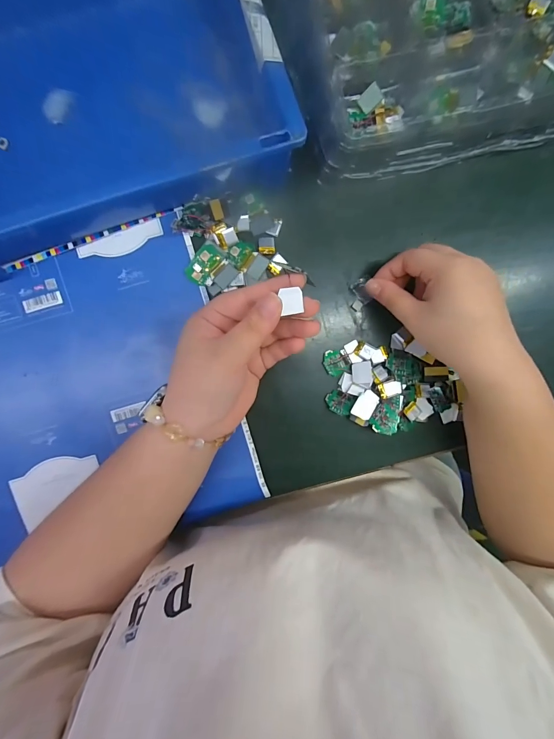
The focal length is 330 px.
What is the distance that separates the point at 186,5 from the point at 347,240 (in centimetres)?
24.7

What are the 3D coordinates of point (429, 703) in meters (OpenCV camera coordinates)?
(0.072, 0.155, 0.161)

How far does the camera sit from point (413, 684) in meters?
0.167

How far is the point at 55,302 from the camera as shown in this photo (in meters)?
0.292

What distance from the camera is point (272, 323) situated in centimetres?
21.2

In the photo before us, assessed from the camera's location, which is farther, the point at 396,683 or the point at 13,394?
the point at 13,394

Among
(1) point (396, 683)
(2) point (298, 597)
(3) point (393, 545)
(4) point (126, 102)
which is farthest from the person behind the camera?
(4) point (126, 102)

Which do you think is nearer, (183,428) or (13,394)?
(183,428)

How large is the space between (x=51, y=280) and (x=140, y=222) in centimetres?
9.3

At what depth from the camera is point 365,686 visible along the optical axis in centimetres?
17.5

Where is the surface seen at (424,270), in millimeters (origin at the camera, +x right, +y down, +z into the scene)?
(116, -78, 250)

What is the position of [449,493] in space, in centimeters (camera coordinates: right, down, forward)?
(21.3, 15.0, 40.9)

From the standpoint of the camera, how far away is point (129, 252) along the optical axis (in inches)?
11.63

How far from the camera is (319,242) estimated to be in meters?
0.307

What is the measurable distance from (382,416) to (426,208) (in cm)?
21.4

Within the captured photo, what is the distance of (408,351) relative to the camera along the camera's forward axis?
1.030ft

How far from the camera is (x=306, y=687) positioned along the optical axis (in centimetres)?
18.0

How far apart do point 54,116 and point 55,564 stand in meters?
0.354

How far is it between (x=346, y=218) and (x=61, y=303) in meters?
0.270

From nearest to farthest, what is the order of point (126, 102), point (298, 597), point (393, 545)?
point (298, 597) → point (393, 545) → point (126, 102)

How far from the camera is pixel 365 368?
311 millimetres

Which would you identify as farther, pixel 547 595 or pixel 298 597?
pixel 547 595

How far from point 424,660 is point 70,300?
0.351 m
